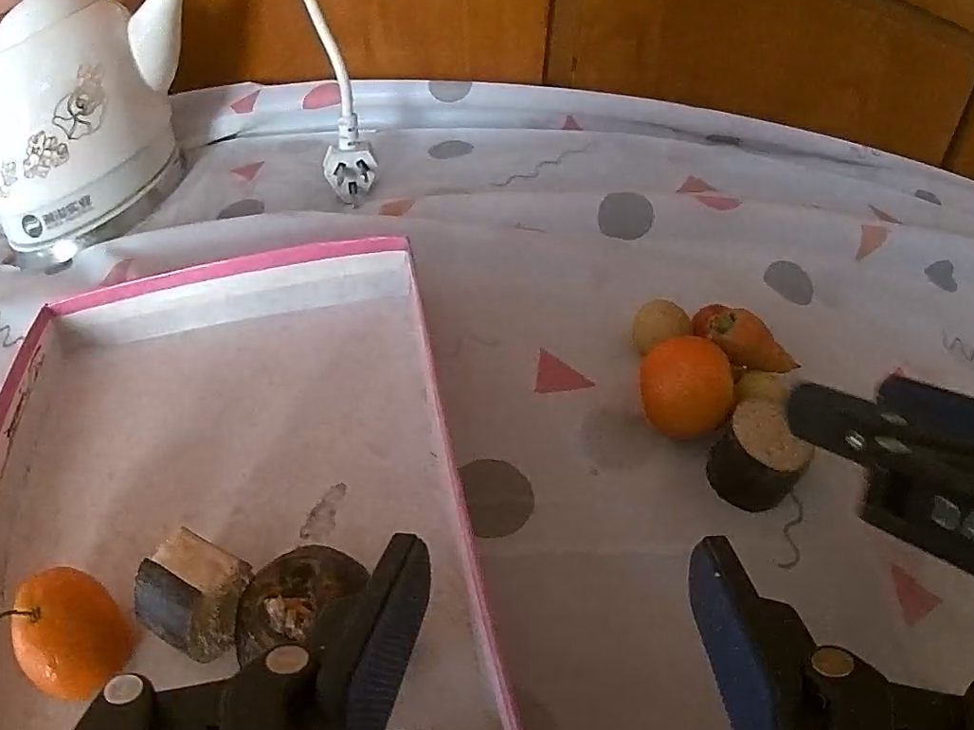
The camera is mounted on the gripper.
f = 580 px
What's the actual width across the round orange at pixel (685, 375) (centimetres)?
3.4
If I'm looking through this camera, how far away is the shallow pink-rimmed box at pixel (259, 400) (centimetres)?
20.3
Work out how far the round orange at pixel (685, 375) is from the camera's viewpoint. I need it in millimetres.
203
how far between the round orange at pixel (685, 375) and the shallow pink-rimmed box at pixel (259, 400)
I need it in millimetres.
160
